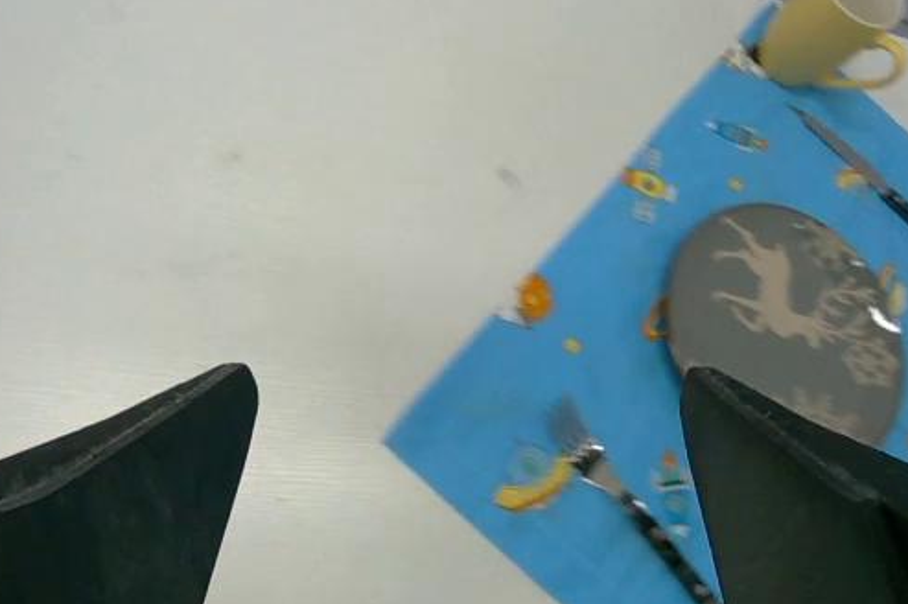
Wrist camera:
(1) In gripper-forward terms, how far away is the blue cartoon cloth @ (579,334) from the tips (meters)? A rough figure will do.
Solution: The blue cartoon cloth @ (579,334) is 0.22 m ahead.
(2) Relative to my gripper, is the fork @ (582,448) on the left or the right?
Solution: Right for the fork @ (582,448).
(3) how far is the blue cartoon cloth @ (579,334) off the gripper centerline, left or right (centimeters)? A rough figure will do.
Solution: That's 6 cm right.
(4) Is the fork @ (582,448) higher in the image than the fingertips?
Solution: No.
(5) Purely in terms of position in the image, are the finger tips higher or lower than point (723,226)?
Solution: In the image, the finger tips appear lower than point (723,226).
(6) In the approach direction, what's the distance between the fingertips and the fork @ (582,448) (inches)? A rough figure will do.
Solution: Around 6 in forward.
